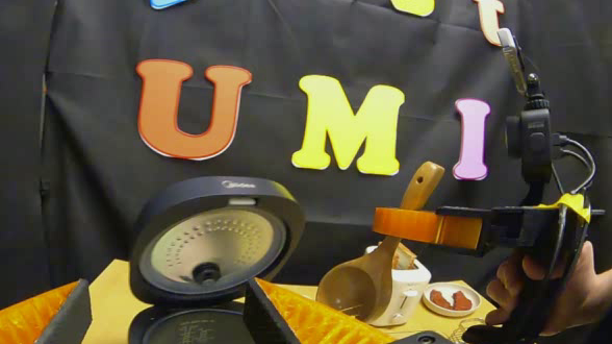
From the lens, the spot at pixel (x=138, y=97) is about 0.81 meters away.
In this image, the depth of the spot at pixel (x=162, y=43) is roughly 0.80 meters.
The camera is separated from the spot at pixel (x=133, y=48) by 0.78 meters.
The estimated depth of the spot at pixel (x=14, y=118) from the camera is 0.57 meters.
